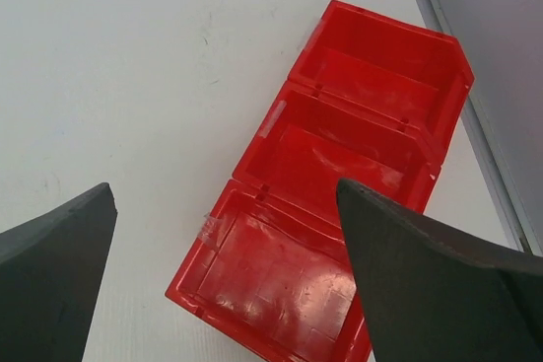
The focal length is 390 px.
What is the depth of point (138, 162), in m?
0.467
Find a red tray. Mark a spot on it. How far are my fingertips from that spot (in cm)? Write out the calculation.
Where the fingertips would meet: pixel (225, 188), depth ≈ 14.9 cm
Red tray: pixel (408, 73), depth ≈ 46.0 cm
Forward = object depth - fingertip depth = 46.0 - 14.9 = 31.1 cm
Right of the fingertips ≈ 21.7 cm
Down from the fingertips ≈ -10.1 cm
Distance = sqrt(forward^2 + right^2 + down^2) = sqrt(31.1^2 + 21.7^2 + (-10.1)^2) = 39.2 cm
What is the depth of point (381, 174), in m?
0.425
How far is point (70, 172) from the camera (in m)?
0.470
